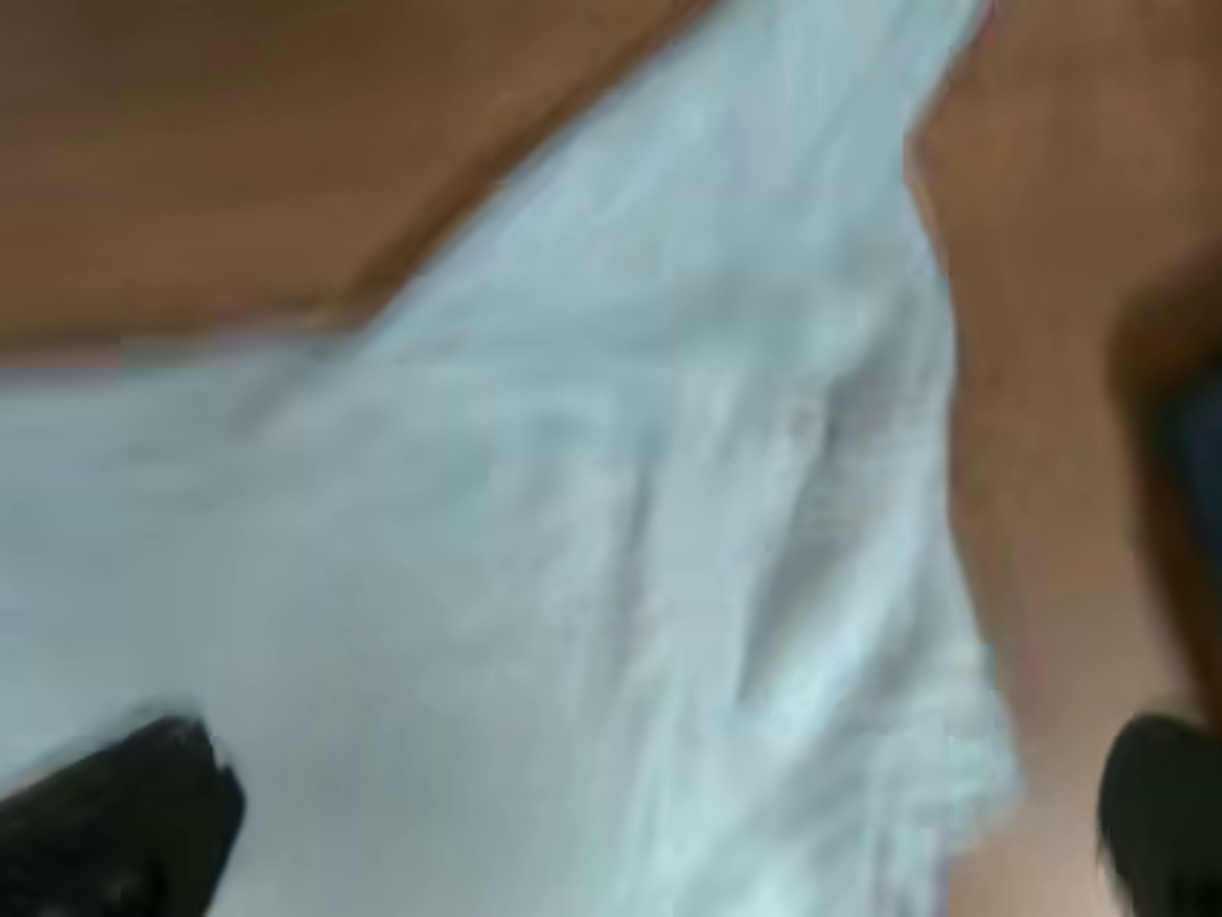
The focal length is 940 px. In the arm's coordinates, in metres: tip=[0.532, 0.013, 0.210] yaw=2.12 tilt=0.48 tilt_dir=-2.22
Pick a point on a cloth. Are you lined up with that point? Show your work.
Cloth: at (516, 544)
Where the gripper would land: (792, 629)
Offset right in the picture ~ -0.097 m
Offset up in the picture ~ 0.028 m
Picture right, in the arm's axes = (cos(yaw), sin(yaw)) = (cos(2.12), sin(2.12)) = (-0.522, 0.853)
Picture up, in the arm's axes = (-sin(yaw), cos(yaw)) = (-0.853, -0.522)
Move = offset right * picture right + offset up * picture up = -0.097 * (-0.522, 0.853) + 0.028 * (-0.853, -0.522) = (0.027, -0.097) m
New position = tip + move = (0.532, 0.013) + (0.027, -0.097) = (0.559, -0.084) m
Length of the move = sqrt(0.027**2 + (-0.097)**2) = 0.101 m
Lined up (within 0.02 m)? 0.101 >= 0.02, so no
